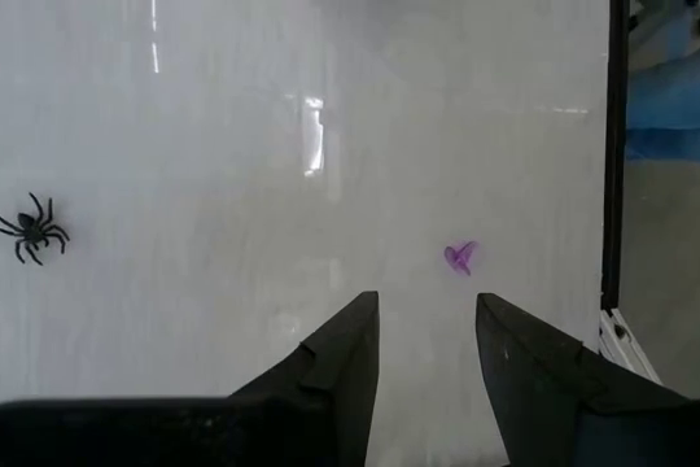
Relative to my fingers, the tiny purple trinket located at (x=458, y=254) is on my right.
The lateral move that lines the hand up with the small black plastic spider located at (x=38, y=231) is 7.3 inches left.
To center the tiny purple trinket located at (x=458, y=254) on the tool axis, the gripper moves 1.3 inches right and 1.9 inches down.
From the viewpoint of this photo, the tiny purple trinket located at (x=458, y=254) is 10.9 inches away.
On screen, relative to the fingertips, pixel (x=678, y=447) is lower.
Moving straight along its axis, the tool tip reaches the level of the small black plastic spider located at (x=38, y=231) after 3.9 inches.
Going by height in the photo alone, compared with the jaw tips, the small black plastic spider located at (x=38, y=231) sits higher.
